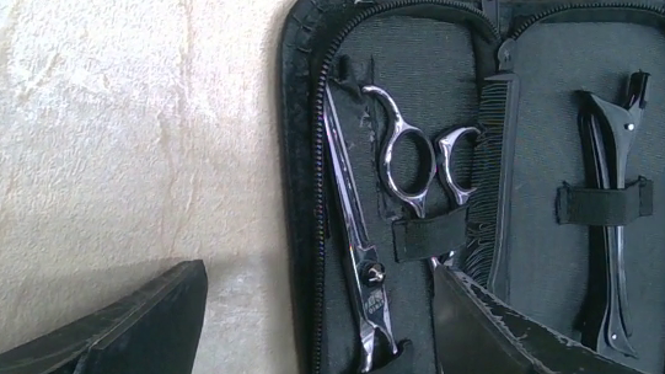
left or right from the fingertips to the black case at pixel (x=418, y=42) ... Right
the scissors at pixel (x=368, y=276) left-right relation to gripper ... Right
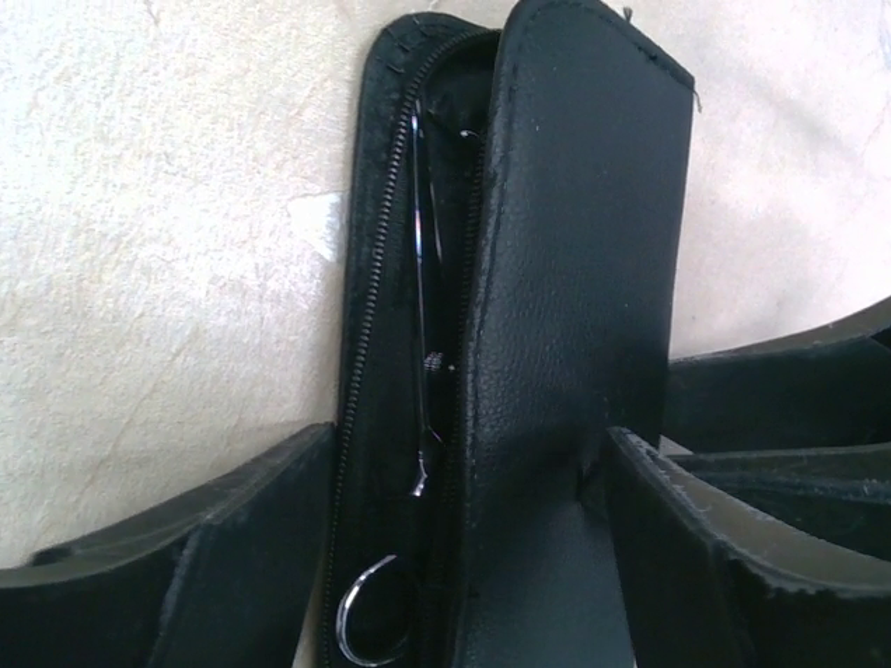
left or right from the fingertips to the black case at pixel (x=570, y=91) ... Right
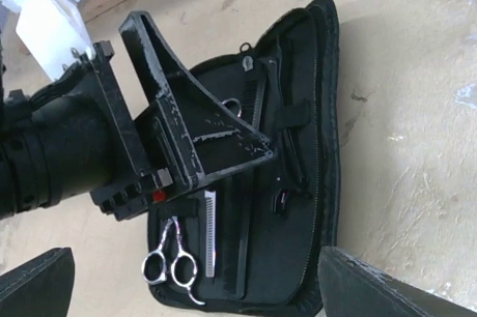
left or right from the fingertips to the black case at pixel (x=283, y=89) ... Right
